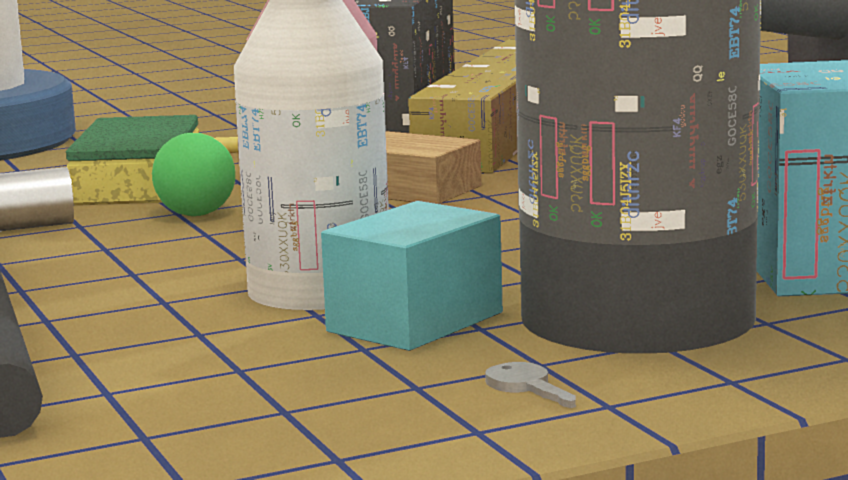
Operator: Compute the depth of the surface at x=805, y=44 in camera coordinates.
Robot: 856 mm
Operator: Tell me which of the key located at x=527, y=381 and the sponge located at x=121, y=158 is more distant from the lens.
Robot: The sponge
Operator: Estimate how far from the lens the block located at x=412, y=274 is.
Robot: 627 mm
Operator: Need depth of the ball located at x=193, y=174 from the camera.
Robot: 818 mm
Operator: the depth at the surface at x=79, y=172?
Robot: 864 mm
Operator: What's the distance between the sponge located at x=121, y=158 and the block located at x=412, y=274?
Robot: 281 mm
Operator: How far away does the surface at x=663, y=371 sit from the point where this was shot?
Robot: 602 mm
